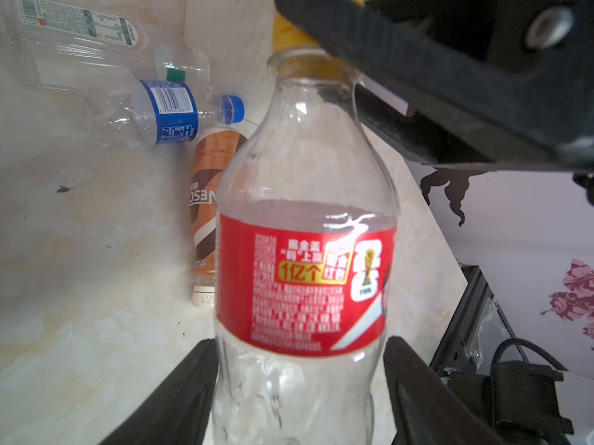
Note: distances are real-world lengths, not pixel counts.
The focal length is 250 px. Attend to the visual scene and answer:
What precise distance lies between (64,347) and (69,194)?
4.58 inches

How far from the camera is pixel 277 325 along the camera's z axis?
74mm

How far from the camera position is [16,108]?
0.214 metres

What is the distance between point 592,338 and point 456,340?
309 millimetres

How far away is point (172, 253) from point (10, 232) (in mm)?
113

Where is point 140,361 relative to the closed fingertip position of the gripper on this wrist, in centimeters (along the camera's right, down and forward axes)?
(-13.2, 6.2, 11.9)

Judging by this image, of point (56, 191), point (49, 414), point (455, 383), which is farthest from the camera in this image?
point (455, 383)

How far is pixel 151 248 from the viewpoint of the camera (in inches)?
9.51

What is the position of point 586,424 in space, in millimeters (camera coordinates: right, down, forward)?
(292, 191, 255)

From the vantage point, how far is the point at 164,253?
24.6 centimetres

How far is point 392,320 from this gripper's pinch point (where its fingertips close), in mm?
348

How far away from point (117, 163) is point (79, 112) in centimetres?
5.7

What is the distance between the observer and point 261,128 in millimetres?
83

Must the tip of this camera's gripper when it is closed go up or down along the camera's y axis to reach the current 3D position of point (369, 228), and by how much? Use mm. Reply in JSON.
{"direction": "up", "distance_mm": 45}

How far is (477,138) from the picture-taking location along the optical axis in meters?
0.062

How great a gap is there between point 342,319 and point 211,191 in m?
0.193

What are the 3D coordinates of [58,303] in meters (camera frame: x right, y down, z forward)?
(-0.185, 0.058, 0.197)

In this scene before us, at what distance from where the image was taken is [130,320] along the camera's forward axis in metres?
0.219

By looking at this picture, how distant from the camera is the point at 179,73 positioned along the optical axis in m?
0.268

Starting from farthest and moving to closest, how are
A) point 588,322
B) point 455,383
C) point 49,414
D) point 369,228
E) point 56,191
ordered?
point 588,322 > point 455,383 > point 56,191 > point 49,414 > point 369,228

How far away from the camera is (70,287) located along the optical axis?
0.203 meters

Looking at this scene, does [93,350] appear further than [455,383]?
No

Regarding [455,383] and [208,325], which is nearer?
[208,325]

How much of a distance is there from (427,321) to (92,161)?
0.516 metres

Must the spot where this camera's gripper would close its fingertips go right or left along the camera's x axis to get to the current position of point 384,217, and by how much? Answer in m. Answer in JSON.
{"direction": "right", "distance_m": 0.026}

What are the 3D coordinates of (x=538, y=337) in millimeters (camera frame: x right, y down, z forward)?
(549, 245, 567)

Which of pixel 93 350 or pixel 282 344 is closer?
pixel 282 344
